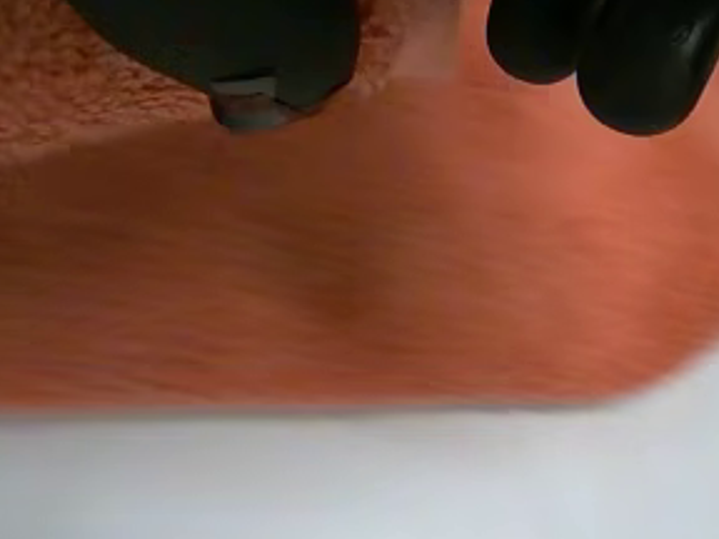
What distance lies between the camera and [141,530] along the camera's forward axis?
0.165 m

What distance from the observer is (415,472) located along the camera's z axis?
208 mm

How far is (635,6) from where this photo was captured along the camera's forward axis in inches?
4.54

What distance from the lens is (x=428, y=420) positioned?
0.701 feet

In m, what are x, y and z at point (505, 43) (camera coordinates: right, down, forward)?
(0.020, -0.031, 0.132)

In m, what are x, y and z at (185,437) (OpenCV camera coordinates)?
(-0.028, 0.028, 0.174)

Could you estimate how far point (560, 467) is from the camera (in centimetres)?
24.0

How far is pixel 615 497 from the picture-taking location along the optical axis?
0.253 meters

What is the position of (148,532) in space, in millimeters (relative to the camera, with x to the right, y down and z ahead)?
(-32, 41, 166)

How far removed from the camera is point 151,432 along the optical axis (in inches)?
6.69

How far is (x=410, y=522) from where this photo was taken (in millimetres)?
204

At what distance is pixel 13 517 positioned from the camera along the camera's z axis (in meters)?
0.153
